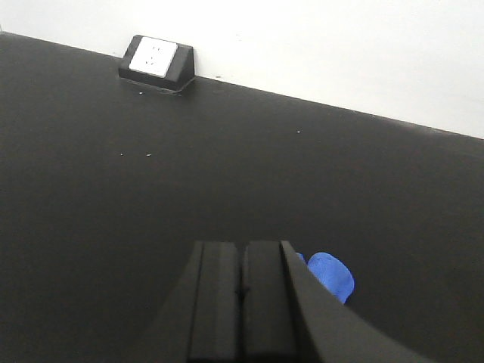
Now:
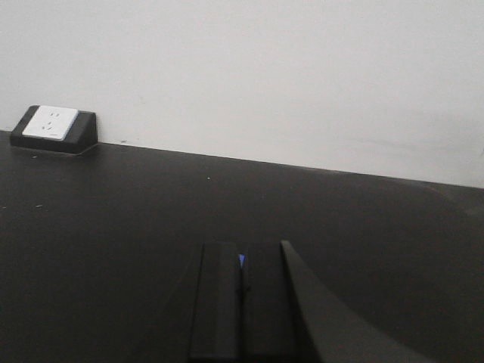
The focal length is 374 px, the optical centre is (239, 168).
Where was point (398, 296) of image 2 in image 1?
[472, 304]
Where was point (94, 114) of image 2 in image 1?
[191, 48]
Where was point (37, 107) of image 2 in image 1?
[140, 37]
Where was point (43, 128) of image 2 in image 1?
[146, 62]
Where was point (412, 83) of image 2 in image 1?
out of view
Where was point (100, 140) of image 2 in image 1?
[197, 73]
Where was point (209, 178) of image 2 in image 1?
[299, 131]
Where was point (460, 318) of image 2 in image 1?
out of view
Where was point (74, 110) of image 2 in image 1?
[173, 44]
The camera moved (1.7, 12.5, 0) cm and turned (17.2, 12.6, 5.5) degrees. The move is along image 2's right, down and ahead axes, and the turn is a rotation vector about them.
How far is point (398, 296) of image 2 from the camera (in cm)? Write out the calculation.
Same point in image 1: (472, 304)
Lens distortion: small
Without the rotation = (472, 304) rotated by (-17.2, -12.6, -5.5) degrees = (413, 403)
Disparity in y = 403 - 296 = 107 px
Pixels from centre = 403 - 168 = 235 px
Depth = (focal length × move down - pixels from centre × move ahead) / disparity = (374 × 12.5 - 235 × 0) / 107 = (4675 - 0) / 107 = 4675 / 107 = 43.7 cm
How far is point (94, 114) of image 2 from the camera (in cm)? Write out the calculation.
Same point in image 1: (191, 48)
Lens distortion: small
Without the rotation = (191, 48) rotated by (-17.2, -12.6, -5.5) degrees = (101, 170)
Disparity in y = 170 - 114 = 56 px
Pixels from centre = 170 - 168 = 2 px
Depth = (focal length × move down - pixels from centre × move ahead) / disparity = (374 × 12.5 - 2 × 0) / 56 = (4675 - 0) / 56 = 4675 / 56 = 83.5 cm
